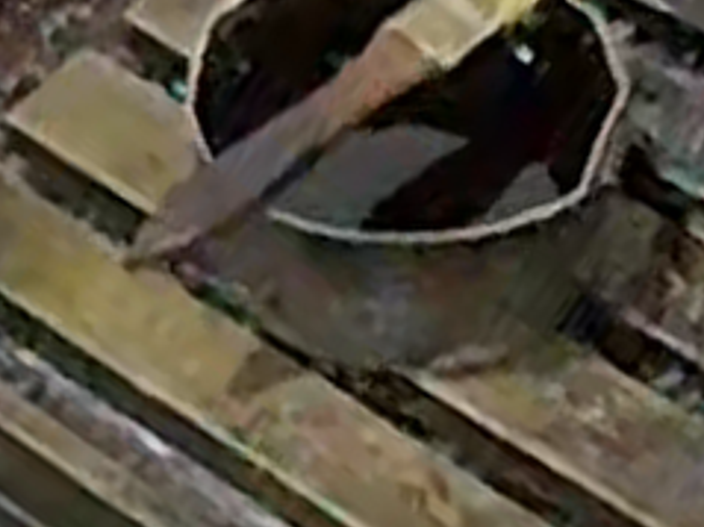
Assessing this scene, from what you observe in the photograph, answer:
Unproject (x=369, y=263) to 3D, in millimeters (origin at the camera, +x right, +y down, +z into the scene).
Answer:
(4, 0, 549)

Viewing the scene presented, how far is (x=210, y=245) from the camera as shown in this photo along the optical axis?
20.99 inches

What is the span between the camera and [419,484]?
543 millimetres

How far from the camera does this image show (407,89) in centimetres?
55.1

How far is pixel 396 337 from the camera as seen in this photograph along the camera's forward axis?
0.558m

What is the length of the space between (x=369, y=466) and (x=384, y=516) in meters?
0.014

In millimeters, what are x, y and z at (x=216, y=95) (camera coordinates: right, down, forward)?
(-35, -43, 564)

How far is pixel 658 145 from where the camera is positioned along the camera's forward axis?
0.572 meters

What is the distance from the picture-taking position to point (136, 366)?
0.571m

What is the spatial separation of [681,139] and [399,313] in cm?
8.9

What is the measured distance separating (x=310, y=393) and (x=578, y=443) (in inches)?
2.83

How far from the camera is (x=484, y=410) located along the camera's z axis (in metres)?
0.559

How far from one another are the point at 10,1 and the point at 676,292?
0.228m

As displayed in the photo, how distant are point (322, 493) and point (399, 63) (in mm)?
110

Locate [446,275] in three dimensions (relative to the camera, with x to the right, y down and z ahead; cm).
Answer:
(2.4, 0.3, 55.8)

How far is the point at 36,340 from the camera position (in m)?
0.586

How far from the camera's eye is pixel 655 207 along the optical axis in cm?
57.8
